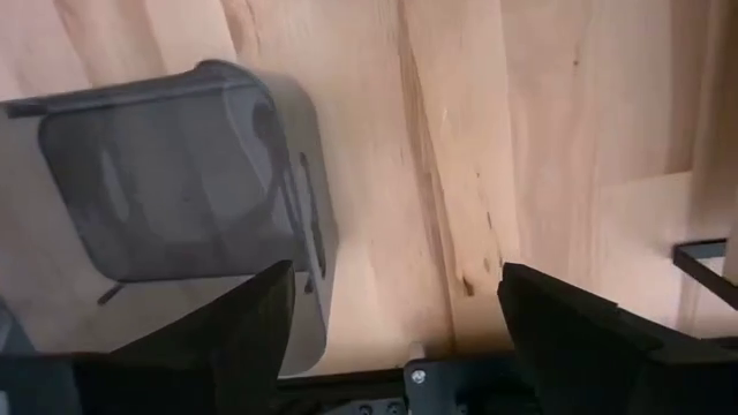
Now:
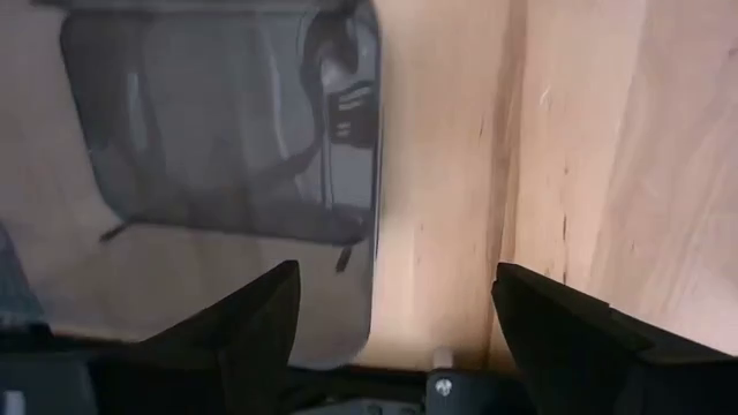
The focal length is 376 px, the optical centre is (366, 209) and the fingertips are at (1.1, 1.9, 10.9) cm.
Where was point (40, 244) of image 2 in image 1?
[44, 316]
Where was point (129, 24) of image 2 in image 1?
[97, 114]
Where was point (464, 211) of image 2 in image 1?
[404, 223]
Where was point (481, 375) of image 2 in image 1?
[453, 362]
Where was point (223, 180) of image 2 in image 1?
[199, 232]
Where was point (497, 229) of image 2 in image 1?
[435, 233]
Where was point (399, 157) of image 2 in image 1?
[339, 188]
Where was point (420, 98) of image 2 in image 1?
[347, 136]
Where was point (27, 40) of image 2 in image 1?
[11, 146]
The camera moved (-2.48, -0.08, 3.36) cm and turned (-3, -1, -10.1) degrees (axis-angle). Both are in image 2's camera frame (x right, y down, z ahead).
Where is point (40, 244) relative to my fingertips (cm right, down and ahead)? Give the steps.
Match in image 1: (44, 316)
Lens distortion: small
Without the rotation = (44, 316) rotated by (3, 1, 10.1) degrees = (46, 238)
Disparity in x = 46 - 40 = 6 px, too small to triangulate
Estimated depth ≈ 23.0 cm
Right of the camera ≈ -20.3 cm
Down from the camera ≈ 2.2 cm
From the fingertips = (right, down, depth) - fingertips = (-20.3, 2.2, 23.0) - (1.1, 1.9, 10.9) = (-21.4, 0.3, 12.1) cm
Between the fingers? no
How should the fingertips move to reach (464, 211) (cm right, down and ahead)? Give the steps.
Match in image 1: (404, 223)
Lens distortion: small
Without the rotation = (404, 223) rotated by (3, 1, 10.1) degrees = (409, 210)
Disparity in x = 409 - 464 = -55 px
Pixels from centre = 409 - 366 = 43 px
Depth = (focal length × move right - pixels from centre × move ahead) / disparity = (376 × (-2.48) - 43 × 3.36) / (-55) = (-932.48 - 144.48) / (-55) = -1076.96 / (-55) = 19.6 cm
Right of the camera = (x - centre x) × depth / focal length = (464 - 366) × 19.6 / 376 = 5.1 cm
Down from the camera = (y - centre y) × depth / focal length = (211 - 209) × 19.6 / 376 = 0.1 cm
From the fingertips = (right, down, depth) - fingertips = (5.1, 0.1, 19.6) - (1.1, 1.9, 10.9) = (4.0, -1.8, 8.7) cm
Between the fingers? no
